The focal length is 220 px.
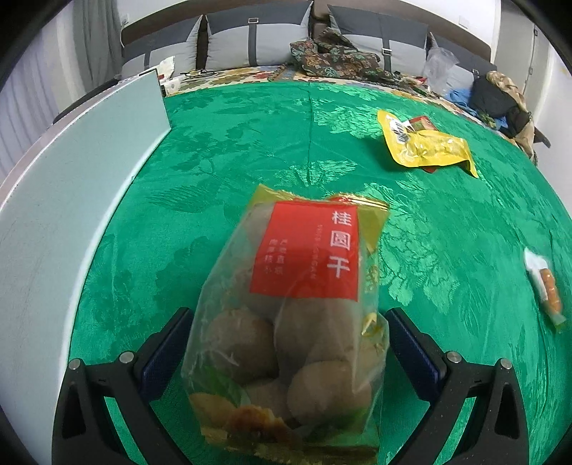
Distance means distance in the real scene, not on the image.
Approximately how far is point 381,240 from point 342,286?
3.25 inches

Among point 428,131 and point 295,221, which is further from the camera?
point 428,131

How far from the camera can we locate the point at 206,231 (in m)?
0.145

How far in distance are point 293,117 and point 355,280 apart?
0.818ft

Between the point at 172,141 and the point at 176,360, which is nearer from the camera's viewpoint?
the point at 176,360

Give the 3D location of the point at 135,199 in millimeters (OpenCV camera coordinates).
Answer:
(-144, -43, 169)

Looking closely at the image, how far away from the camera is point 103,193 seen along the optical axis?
0.143 m

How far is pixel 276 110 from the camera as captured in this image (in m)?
0.265

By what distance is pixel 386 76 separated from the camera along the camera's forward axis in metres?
0.618

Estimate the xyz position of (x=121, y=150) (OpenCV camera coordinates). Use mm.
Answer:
(-166, -95, 158)

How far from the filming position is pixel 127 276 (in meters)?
0.124

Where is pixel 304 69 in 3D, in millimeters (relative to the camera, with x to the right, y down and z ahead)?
(63, -680, 653)

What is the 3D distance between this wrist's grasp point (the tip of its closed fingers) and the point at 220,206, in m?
0.086

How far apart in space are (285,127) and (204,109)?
163 millimetres

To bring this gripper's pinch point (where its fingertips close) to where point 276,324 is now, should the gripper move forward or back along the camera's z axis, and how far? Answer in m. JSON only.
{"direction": "back", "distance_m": 0.062}

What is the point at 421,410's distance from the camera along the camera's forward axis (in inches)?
2.97

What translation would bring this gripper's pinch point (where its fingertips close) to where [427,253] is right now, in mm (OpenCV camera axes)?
(98, -29, 2)

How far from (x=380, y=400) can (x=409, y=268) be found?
0.272ft

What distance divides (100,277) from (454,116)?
0.671m

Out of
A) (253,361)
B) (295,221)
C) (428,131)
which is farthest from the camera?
(428,131)

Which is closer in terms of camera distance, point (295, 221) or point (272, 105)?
point (295, 221)

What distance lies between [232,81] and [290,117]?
0.626 meters

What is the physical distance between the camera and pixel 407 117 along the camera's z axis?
27.7 cm

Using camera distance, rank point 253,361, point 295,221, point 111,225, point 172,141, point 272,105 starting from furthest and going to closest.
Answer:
point 272,105
point 172,141
point 111,225
point 295,221
point 253,361

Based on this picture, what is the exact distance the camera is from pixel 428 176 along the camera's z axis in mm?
184

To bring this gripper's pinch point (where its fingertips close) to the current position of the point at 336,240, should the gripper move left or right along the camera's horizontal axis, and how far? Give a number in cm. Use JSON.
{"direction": "right", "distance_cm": 1.8}

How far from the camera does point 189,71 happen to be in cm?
81.6
